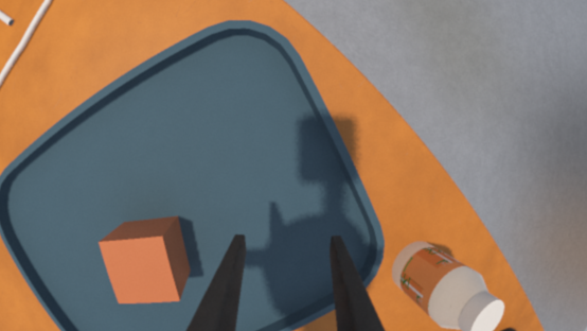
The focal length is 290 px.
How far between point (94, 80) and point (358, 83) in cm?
19.2

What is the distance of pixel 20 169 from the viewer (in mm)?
155

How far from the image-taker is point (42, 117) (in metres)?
0.16

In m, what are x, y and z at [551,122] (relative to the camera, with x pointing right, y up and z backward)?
(1.586, 0.259, -1.266)

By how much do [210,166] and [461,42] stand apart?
4.416 feet

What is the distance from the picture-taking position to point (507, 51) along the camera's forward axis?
1.15m

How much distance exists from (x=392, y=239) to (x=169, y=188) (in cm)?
17.3

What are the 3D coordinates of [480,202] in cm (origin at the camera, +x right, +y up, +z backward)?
(90.3, -17.6, -118.9)

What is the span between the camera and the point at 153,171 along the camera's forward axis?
179 mm

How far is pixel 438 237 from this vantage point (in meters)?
0.23

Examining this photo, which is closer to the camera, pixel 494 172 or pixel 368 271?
pixel 368 271

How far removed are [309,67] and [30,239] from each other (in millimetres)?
265

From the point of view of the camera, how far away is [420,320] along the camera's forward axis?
0.24 metres

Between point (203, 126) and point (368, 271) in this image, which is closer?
point (203, 126)

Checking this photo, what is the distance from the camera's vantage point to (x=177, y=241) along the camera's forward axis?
17.2 cm

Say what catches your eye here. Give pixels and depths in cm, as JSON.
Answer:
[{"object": "block", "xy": [146, 260], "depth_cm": 14.3}, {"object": "bottle", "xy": [447, 290], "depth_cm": 15.6}, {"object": "tray", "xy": [203, 164], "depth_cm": 18.5}]

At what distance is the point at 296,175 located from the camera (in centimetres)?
19.6

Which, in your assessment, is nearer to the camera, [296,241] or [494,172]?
[296,241]
